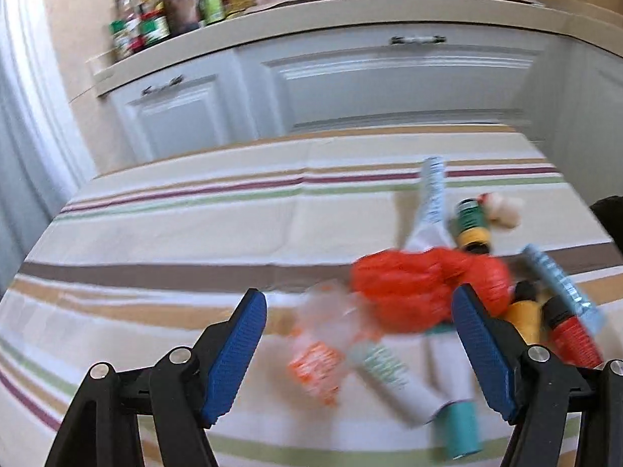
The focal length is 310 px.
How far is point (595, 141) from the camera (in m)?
0.57
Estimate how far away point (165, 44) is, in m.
0.52
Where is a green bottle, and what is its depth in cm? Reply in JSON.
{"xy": [473, 223], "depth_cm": 22.6}
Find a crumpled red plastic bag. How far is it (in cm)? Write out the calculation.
Location: (415, 289)
Opposite edges: (430, 248), (434, 326)
Apparent span = sqrt((434 - 430)^2 + (326 - 248)^2) = 78 px
True span ≈ 4.7 cm
Depth = focal length * true span / apparent span = 310 * 4.7 / 78 = 18.7 cm
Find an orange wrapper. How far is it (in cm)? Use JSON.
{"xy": [314, 367], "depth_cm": 13.9}
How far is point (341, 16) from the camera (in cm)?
53.3
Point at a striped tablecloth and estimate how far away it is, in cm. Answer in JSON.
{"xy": [153, 228], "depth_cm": 29.1}
